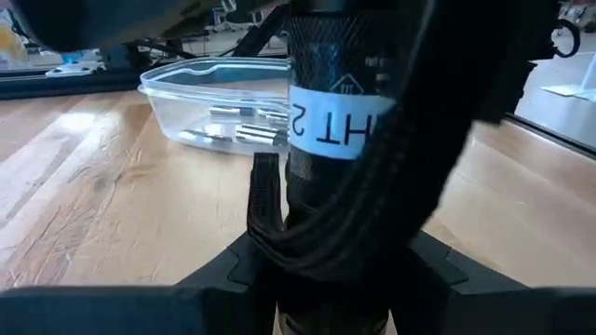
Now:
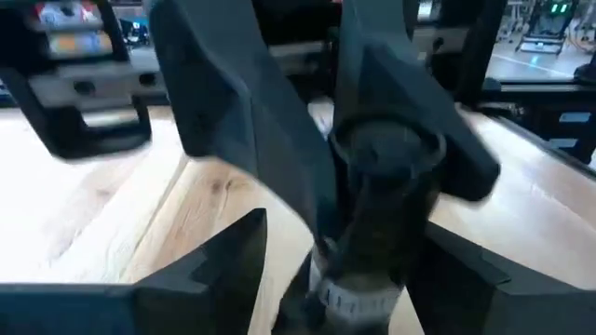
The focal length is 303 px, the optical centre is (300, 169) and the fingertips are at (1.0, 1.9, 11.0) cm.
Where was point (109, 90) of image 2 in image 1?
out of view
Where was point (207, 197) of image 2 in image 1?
[86, 195]
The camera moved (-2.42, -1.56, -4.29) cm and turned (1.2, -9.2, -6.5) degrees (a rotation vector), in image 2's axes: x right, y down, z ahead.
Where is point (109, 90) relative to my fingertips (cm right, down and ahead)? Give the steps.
In image 1: out of view, so can't triangulate
Depth by eye ≈ 11.6 cm
Right of the camera = (x - centre x) · depth / focal length = (109 - 300) · 11.6 / 303 = -7.3 cm
Down from the camera = (y - centre y) · depth / focal length = (90 - 169) · 11.6 / 303 = -3.0 cm
From the fingertips = (right, down, depth) - fingertips = (-7.3, -3.0, 11.6) - (1.0, 1.9, 11.0) = (-8.3, -4.9, 0.6) cm
Is that point where the fingertips would close? no
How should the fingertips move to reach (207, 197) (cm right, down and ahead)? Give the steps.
In image 1: (86, 195)
Lens distortion: small
Corrected for the turn = (86, 195) rotated by (-1.2, 9.2, 6.5) degrees = (150, 179)
Disparity in x = 150 - 207 = -57 px
Pixels from centre = 150 - 300 = -150 px
Depth = (focal length · move right - pixels from centre · move ahead) / disparity = (303 · (-2.42) - (-150) · (-4.29)) / (-57) = (-733.26 - 643.5) / (-57) = -1376.76 / (-57) = 24.2 cm
Right of the camera = (x - centre x) · depth / focal length = (207 - 300) · 24.2 / 303 = -7.4 cm
Down from the camera = (y - centre y) · depth / focal length = (197 - 169) · 24.2 / 303 = 2.2 cm
From the fingertips = (right, down, depth) - fingertips = (-7.4, 2.2, 24.2) - (1.0, 1.9, 11.0) = (-8.4, 0.3, 13.2) cm
Is that point where the fingertips would close? no
